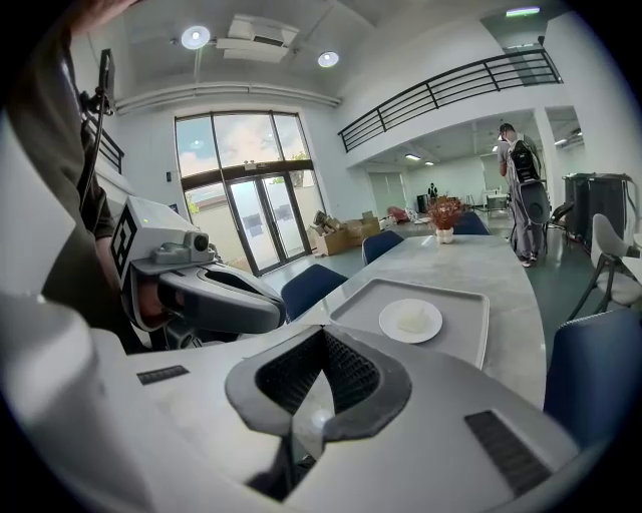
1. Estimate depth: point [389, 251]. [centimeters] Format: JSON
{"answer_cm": 86.2}
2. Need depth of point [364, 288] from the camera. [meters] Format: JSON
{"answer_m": 0.524}
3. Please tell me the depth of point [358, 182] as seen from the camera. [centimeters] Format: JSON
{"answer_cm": 494.4}
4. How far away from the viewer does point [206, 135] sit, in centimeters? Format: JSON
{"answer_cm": 257.9}
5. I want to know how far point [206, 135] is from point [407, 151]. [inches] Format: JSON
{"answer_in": 215.5}
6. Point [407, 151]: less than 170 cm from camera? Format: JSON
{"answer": false}
